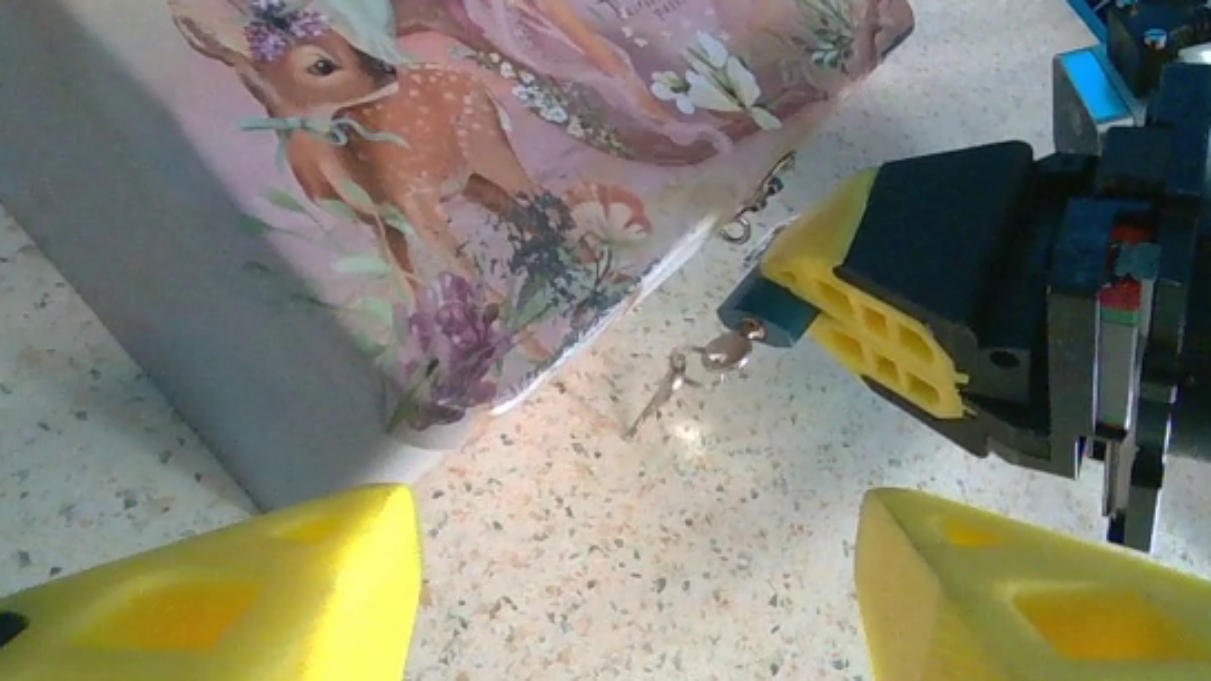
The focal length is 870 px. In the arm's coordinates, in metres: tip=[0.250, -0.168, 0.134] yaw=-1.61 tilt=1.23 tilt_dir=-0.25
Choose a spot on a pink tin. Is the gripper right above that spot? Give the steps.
Pink tin: at (359, 12)
Spot straight below the gripper: (498, 613)
Offset right in the picture ~ -0.043 m
Offset up in the picture ~ 0.101 m
Picture right, in the arm's axes = (cos(yaw), sin(yaw)) = (cos(-1.61), sin(-1.61)) = (-0.039, -0.999)
Picture up, in the arm's axes = (-sin(yaw), cos(yaw)) = (0.999, -0.039)
Move = offset right * picture right + offset up * picture up = -0.043 * (-0.039, -0.999) + 0.101 * (0.999, -0.039) = (0.103, 0.039) m
New position = tip + move = (0.250, -0.168) + (0.103, 0.039) = (0.353, -0.129) m
Length of the move = sqrt(0.103**2 + 0.039**2) = 0.110 m
Lined up (within 0.02 m)? 0.110 >= 0.02, so no
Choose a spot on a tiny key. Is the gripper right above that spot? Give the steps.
Tiny key: at (666, 390)
Spot straight below the gripper: (498, 613)
Offset right in the picture ~ 0.080 m
Offset up in the picture ~ 0.096 m
Picture right, in the arm's axes = (cos(yaw), sin(yaw)) = (cos(-1.61), sin(-1.61)) = (-0.039, -0.999)
Picture up, in the arm's axes = (-sin(yaw), cos(yaw)) = (0.999, -0.039)
Move = offset right * picture right + offset up * picture up = 0.080 * (-0.039, -0.999) + 0.096 * (0.999, -0.039) = (0.093, -0.084) m
New position = tip + move = (0.250, -0.168) + (0.093, -0.084) = (0.343, -0.252) m
Length of the move = sqrt(0.093**2 + (-0.084)**2) = 0.125 m
Lined up (within 0.02 m)? 0.125 >= 0.02, so no
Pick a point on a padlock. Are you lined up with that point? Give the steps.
Padlock: at (746, 328)
Spot straight below the gripper: (498, 613)
Offset right in the picture ~ 0.076 m
Offset up in the picture ~ 0.092 m
Picture right, in the arm's axes = (cos(yaw), sin(yaw)) = (cos(-1.61), sin(-1.61)) = (-0.039, -0.999)
Picture up, in the arm's axes = (-sin(yaw), cos(yaw)) = (0.999, -0.039)
Move = offset right * picture right + offset up * picture up = 0.076 * (-0.039, -0.999) + 0.092 * (0.999, -0.039) = (0.089, -0.080) m
New position = tip + move = (0.250, -0.168) + (0.089, -0.080) = (0.339, -0.248) m
Length of the move = sqrt(0.089**2 + (-0.080)**2) = 0.120 m
Lined up (within 0.02 m)? 0.120 >= 0.02, so no
